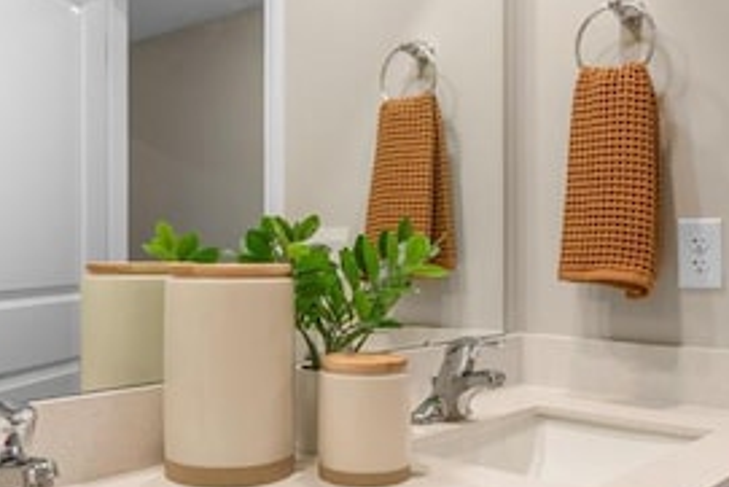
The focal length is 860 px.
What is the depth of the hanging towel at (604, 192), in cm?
135.0
